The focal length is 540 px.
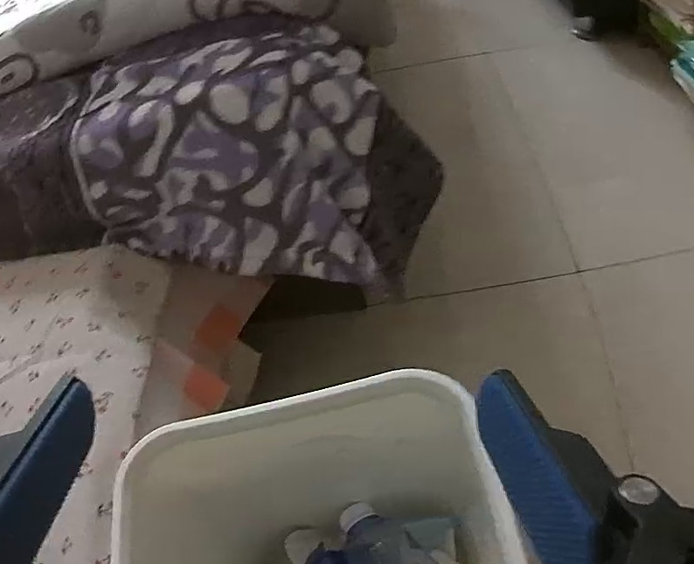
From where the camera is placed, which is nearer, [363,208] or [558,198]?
[363,208]

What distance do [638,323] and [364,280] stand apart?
1.181ft

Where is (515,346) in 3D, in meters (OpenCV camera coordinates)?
(0.196, 0.077, 0.605)

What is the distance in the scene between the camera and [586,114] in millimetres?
836

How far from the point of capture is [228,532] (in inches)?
15.50

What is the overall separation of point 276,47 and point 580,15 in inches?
31.28

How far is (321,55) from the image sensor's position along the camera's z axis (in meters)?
0.459

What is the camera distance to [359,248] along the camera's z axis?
1.526 feet

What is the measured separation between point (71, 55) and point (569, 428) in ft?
2.264

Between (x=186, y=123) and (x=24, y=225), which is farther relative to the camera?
(x=24, y=225)

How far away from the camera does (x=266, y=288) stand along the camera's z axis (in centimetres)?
61.6

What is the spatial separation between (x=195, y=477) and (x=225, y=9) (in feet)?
1.422

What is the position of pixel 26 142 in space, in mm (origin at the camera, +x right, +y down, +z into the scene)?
(-327, -140, 469)

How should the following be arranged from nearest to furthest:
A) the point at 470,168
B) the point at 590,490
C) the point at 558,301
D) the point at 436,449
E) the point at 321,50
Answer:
the point at 590,490
the point at 436,449
the point at 321,50
the point at 558,301
the point at 470,168

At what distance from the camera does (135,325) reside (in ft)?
1.373

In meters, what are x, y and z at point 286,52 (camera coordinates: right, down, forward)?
(-0.052, -0.206, 0.452)

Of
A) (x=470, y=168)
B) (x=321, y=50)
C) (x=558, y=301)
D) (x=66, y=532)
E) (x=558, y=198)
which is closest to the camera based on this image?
(x=66, y=532)

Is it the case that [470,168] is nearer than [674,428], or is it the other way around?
[674,428]

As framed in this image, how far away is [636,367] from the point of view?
0.545m

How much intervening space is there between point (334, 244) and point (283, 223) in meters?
0.047

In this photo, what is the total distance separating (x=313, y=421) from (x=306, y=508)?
0.464 ft

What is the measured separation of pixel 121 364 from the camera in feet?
1.238

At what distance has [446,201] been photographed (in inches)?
30.88
